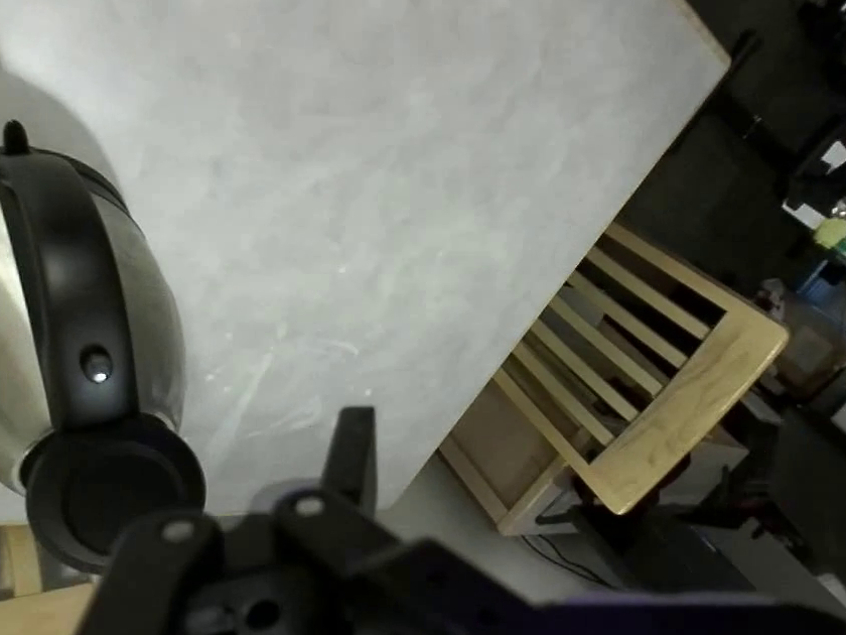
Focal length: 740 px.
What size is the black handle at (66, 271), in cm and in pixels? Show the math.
Real size ~ 14.2 cm
Edges: (38, 152), (103, 423)
Apparent size = sqrt((103 - 38)**2 + (423 - 152)**2) = 279 px
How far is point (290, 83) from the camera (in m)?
0.570
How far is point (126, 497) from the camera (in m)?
0.367
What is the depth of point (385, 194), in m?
0.694
